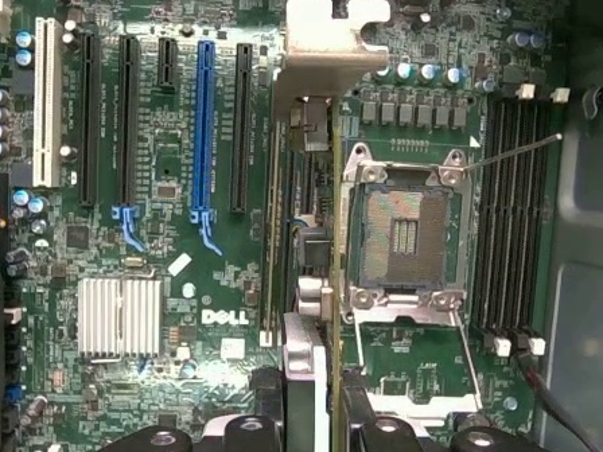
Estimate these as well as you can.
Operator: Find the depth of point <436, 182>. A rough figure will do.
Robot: Looking through the camera, point <436, 182> is about 0.31 m away.
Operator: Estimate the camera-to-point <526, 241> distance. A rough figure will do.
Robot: The distance between the lens and point <526, 241> is 0.32 m.
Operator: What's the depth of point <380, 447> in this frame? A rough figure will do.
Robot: From the viewpoint of this photo, point <380, 447> is 0.10 m away.
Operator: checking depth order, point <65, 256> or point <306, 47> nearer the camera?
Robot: Point <65, 256> and point <306, 47> differ in depth, and the closer of them is point <306, 47>.
